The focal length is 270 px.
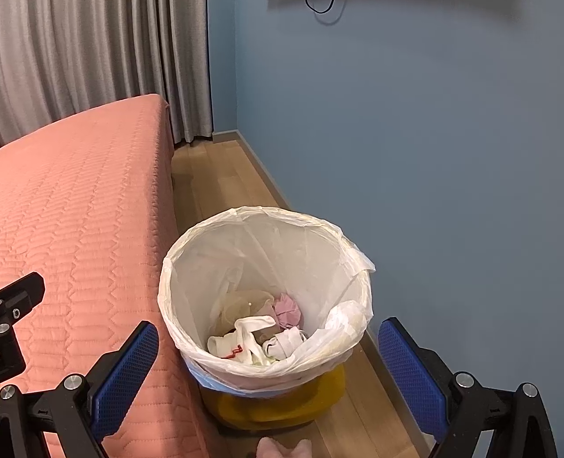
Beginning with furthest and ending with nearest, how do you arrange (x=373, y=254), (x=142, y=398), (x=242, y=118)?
1. (x=242, y=118)
2. (x=373, y=254)
3. (x=142, y=398)

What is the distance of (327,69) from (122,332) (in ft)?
2.431

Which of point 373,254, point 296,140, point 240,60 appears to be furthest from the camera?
point 240,60

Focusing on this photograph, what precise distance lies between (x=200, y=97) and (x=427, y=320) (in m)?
1.685

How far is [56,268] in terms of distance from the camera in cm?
29.5

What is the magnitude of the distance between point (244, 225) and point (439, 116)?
1.237ft

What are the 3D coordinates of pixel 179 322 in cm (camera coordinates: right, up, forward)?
(-11.0, -9.9, 26.6)

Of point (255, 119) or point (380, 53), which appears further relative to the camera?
point (255, 119)

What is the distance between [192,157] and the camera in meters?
1.585

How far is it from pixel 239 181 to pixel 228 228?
3.417ft

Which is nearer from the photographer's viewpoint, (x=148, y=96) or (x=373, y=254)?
(x=373, y=254)

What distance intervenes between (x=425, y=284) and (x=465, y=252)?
0.437 ft

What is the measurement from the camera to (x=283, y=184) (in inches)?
45.89

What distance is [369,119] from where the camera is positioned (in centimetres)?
56.3

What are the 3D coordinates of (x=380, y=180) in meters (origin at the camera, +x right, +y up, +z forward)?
(0.223, 0.111, 0.586)

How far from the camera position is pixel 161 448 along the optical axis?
0.167 meters

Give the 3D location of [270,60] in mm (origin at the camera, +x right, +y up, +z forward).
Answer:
(-36, 693, 966)

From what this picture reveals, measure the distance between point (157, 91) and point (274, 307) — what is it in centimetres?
153.4

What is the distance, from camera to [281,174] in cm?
116.3

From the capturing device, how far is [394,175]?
53.8cm

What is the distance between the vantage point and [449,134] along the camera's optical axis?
0.377 meters

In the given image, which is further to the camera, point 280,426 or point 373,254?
point 373,254

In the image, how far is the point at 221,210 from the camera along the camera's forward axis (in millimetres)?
1202
